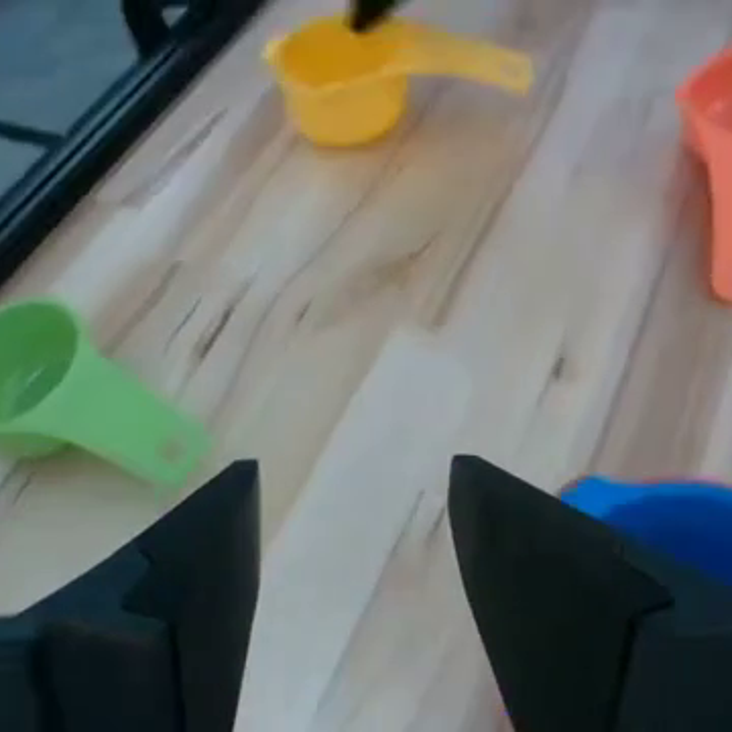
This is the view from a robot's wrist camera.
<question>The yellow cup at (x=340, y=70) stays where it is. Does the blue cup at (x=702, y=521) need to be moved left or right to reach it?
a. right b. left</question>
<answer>b</answer>
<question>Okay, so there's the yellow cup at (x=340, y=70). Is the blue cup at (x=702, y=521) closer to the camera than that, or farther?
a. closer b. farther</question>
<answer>a</answer>
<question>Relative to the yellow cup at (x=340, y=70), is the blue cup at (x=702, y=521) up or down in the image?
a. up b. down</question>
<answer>b</answer>
